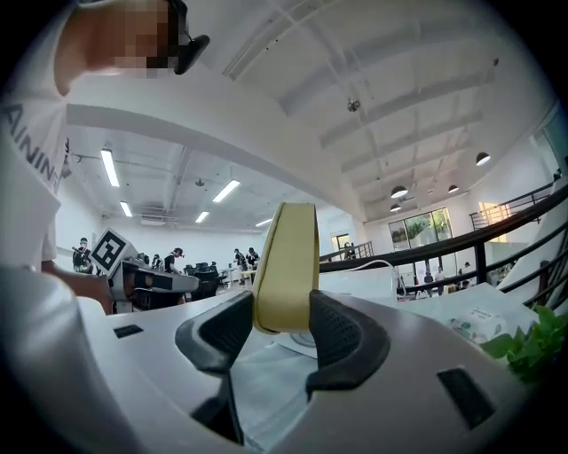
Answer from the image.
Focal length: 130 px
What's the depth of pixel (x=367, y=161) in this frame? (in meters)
3.78 m
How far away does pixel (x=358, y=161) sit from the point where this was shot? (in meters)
3.89 m
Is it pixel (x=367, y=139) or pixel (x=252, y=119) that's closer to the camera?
Pixel (x=252, y=119)
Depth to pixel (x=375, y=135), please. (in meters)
2.85 m
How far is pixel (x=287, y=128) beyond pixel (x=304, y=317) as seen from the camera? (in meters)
1.97 m
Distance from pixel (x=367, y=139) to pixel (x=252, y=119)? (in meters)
3.36 m
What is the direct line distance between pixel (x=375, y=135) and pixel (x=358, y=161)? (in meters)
1.10 m
